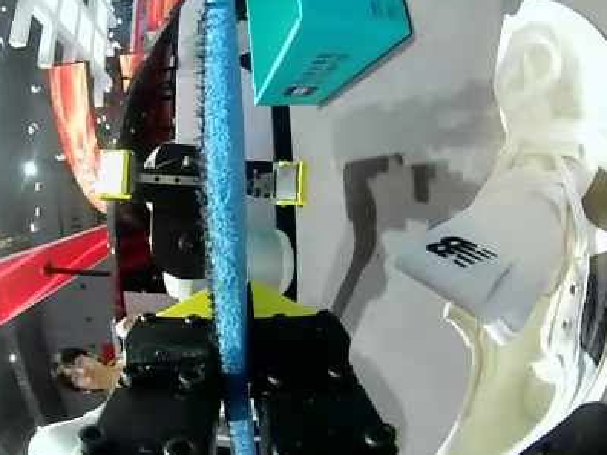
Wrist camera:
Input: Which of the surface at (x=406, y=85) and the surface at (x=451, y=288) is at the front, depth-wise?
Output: The surface at (x=451, y=288), I think.
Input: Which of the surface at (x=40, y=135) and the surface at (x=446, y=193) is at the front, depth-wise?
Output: The surface at (x=446, y=193), I think.
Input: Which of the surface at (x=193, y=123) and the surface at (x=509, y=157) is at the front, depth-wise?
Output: The surface at (x=509, y=157), I think.
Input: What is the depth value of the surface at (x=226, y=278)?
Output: Estimated at 71 millimeters.
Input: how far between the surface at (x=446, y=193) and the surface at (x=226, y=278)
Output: I get 308 millimeters.
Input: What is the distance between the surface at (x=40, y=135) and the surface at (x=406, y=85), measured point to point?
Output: Roughly 7224 millimeters in a straight line.
